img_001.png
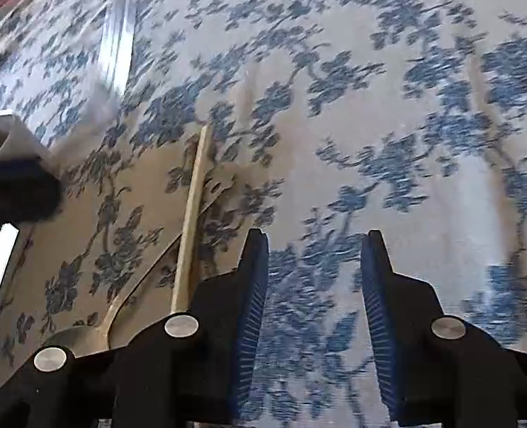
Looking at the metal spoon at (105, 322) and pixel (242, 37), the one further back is pixel (242, 37).
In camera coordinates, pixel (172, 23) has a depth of 0.373 metres.
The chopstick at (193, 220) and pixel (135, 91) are 0.153 metres apart.
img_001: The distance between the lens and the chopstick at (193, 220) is 0.228 metres.
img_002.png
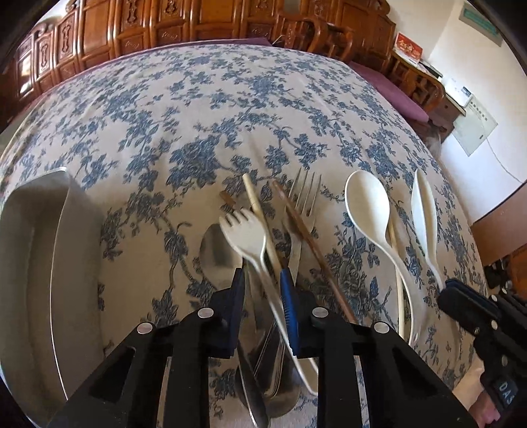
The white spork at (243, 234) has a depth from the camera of 0.131 metres.
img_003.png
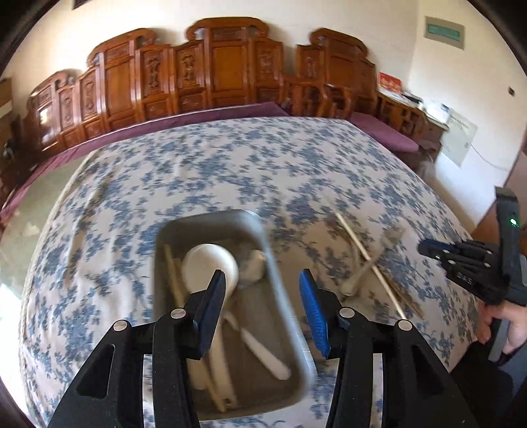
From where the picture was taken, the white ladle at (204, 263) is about 0.204 metres away.
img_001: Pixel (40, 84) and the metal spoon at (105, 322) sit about 0.323 metres from each other.
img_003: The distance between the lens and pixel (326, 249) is 0.270 metres.
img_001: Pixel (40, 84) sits 0.418 metres from the camera.
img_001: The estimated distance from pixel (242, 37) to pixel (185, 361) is 0.288 metres.
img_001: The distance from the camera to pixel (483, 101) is 0.204 metres.
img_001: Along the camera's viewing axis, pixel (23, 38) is 0.548 metres out.
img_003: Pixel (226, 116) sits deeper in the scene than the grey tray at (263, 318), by 0.754 metres.
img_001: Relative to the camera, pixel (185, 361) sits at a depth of 0.079 metres.
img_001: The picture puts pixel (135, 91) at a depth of 0.327 metres.
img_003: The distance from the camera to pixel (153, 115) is 0.990 metres.
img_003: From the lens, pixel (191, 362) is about 0.155 metres away.
